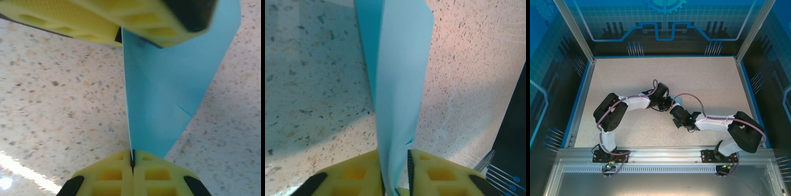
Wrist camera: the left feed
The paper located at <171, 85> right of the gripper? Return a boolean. true
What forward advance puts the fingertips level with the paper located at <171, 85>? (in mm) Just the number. 45
